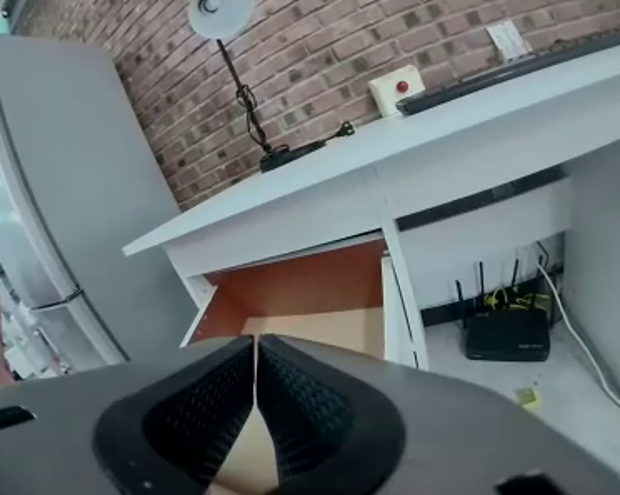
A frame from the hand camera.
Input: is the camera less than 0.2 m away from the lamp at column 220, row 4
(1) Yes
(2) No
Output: 2
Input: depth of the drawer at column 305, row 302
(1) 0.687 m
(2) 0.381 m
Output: 2
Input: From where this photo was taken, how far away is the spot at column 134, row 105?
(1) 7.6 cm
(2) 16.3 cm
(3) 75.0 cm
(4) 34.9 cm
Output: 3
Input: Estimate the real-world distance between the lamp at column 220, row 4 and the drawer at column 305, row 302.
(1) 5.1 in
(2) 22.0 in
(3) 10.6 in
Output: 2
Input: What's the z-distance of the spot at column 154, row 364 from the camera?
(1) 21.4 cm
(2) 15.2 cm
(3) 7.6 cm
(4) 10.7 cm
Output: 3
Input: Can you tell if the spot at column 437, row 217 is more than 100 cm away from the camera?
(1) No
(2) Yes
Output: 1
